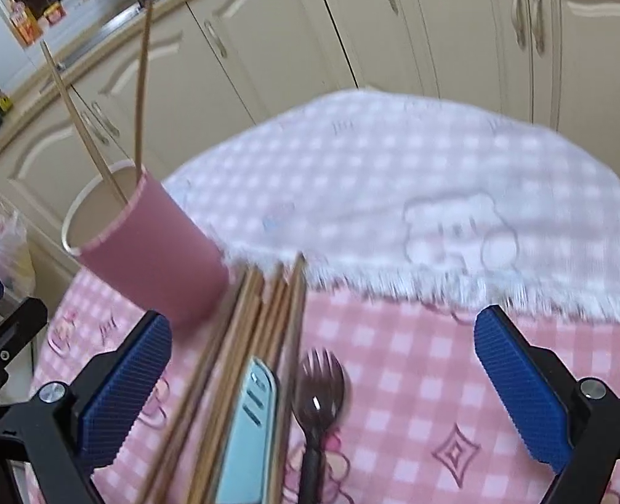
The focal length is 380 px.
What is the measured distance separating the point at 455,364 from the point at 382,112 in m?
0.237

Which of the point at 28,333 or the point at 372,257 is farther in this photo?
the point at 372,257

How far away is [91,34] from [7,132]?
2.141ft

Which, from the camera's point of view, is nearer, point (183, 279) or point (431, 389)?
point (431, 389)

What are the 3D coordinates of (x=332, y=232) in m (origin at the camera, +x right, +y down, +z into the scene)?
(0.016, -0.014, 0.279)

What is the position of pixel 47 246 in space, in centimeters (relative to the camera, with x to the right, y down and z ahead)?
(-93.8, 1.0, 112.8)

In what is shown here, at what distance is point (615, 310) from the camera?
0.538 ft

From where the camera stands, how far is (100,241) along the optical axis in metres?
0.202

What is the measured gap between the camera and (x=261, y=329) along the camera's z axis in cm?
25.4

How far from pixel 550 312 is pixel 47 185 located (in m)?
1.320

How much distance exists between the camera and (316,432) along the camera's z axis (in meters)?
0.202

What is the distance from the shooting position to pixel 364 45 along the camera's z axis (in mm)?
1123

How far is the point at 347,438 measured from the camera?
19.7 centimetres

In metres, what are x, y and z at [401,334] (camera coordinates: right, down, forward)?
(0.054, 0.050, 0.221)

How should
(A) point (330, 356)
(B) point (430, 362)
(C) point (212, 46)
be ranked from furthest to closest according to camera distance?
(C) point (212, 46) → (A) point (330, 356) → (B) point (430, 362)

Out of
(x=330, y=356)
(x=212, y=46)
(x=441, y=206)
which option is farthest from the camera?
(x=212, y=46)

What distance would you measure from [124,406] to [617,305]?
0.775ft

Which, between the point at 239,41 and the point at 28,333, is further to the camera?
the point at 239,41

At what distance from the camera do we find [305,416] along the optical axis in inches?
8.12

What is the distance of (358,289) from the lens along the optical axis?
24.6 cm

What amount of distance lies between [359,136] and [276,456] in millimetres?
265

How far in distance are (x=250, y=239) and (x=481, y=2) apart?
0.698 metres

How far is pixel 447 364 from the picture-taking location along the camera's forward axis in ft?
0.653
